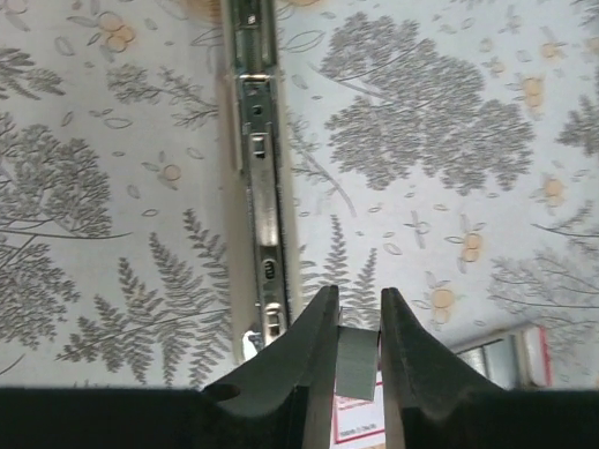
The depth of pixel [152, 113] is ten inches.
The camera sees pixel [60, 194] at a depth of nine inches.
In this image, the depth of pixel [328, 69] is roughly ten inches.
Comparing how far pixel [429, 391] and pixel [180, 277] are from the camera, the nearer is pixel [429, 391].
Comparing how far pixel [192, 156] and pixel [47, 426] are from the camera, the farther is pixel [192, 156].
